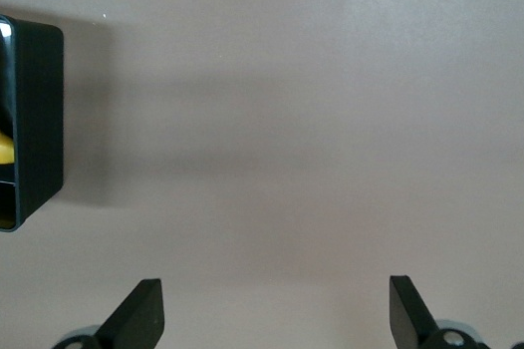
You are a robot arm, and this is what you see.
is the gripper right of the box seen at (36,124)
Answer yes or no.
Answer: Yes
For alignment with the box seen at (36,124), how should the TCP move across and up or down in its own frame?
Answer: Left: 11.5 inches, up: 2.0 inches
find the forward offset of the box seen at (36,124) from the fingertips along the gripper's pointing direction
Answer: About 11.3 inches
